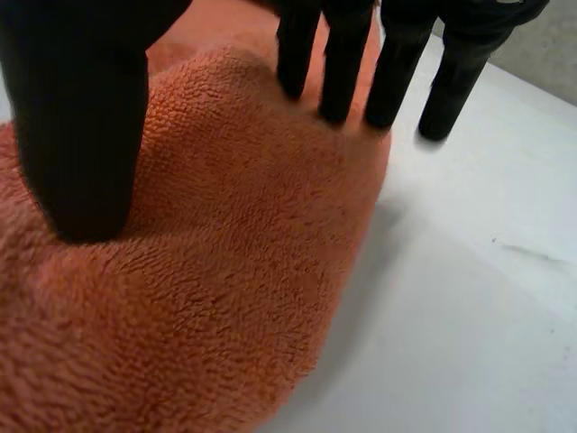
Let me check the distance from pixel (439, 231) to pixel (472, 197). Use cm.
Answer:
5.5 cm
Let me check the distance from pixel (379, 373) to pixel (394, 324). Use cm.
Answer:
2.4 cm
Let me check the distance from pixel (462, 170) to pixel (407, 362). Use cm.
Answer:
16.7 cm
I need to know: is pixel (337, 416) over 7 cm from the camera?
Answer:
yes
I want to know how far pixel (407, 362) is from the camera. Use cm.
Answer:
13.9 cm
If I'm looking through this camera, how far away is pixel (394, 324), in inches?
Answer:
5.9 in
